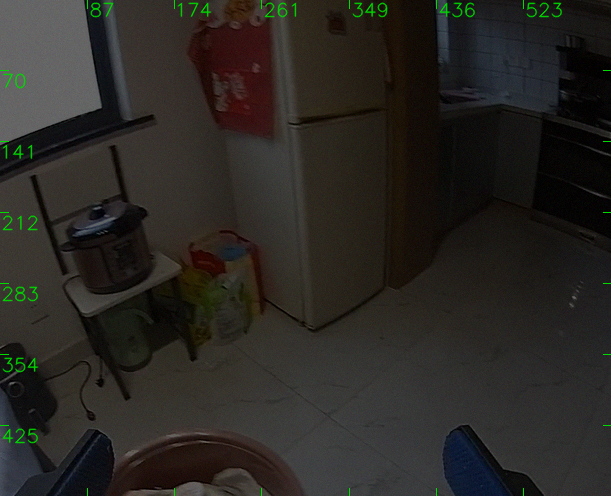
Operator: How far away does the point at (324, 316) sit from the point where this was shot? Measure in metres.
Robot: 1.70 metres
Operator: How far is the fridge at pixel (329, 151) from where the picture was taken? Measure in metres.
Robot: 1.42 metres
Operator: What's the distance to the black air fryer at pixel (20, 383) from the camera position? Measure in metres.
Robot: 1.16 metres
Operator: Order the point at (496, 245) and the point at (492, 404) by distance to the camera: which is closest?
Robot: The point at (492, 404)
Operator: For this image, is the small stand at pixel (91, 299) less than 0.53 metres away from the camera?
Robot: No
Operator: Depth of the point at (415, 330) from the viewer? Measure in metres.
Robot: 1.68 metres
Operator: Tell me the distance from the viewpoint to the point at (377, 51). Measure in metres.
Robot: 1.42 metres
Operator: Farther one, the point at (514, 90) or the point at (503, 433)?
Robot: The point at (514, 90)
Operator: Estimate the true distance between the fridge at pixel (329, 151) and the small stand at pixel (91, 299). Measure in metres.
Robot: 0.97 metres
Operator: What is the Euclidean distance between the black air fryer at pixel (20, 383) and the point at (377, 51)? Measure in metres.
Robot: 1.80 metres
